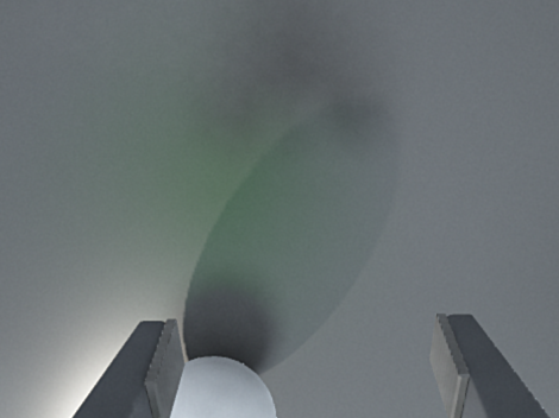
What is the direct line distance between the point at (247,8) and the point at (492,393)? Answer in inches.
Somewhere around 5.0 inches.
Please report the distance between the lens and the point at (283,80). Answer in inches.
Its depth is about 6.5 inches.
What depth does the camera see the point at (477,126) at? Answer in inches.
The depth is 6.8 inches.
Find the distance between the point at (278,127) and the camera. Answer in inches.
6.9 inches from the camera.
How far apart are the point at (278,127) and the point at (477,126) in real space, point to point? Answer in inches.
Estimated: 2.7 inches.
